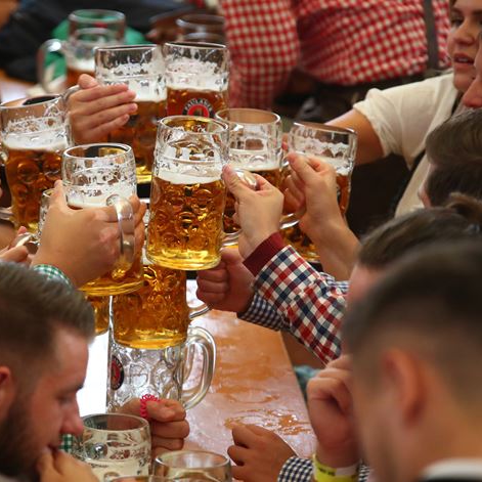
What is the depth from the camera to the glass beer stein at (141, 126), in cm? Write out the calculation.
Edges: (132, 45), (138, 183)
True size across the view: about 19.4 cm
Apparent size = sqrt((138 - 132)^2 + (183 - 45)^2) = 138 px
Focal length: about 3340 px
Distance from the camera = focal length * true size / apparent size = 3340 * 19.4 / 138 = 469.5 cm
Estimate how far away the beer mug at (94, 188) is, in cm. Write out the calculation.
Edges: (95, 143), (106, 296)
True size across the view: about 20.1 cm
Apparent size = sqrt((106 - 95)^2 + (296 - 143)^2) = 153 px
Distance from the camera = focal length * true size / apparent size = 3340 * 20.1 / 153 = 438.8 cm
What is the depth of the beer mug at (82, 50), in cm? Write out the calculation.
Edges: (121, 12), (45, 90)
True size across the view: about 20.5 cm
Apparent size = sqrt((121 - 45)^2 + (90 - 12)^2) = 109 px
Distance from the camera = focal length * true size / apparent size = 3340 * 20.5 / 109 = 628.2 cm
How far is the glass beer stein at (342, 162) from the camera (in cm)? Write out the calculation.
Edges: (326, 125), (308, 260)
True size across the view: about 19.1 cm
Apparent size = sqrt((326 - 308)^2 + (260 - 125)^2) = 136 px
Distance from the camera = focal length * true size / apparent size = 3340 * 19.1 / 136 = 469.1 cm
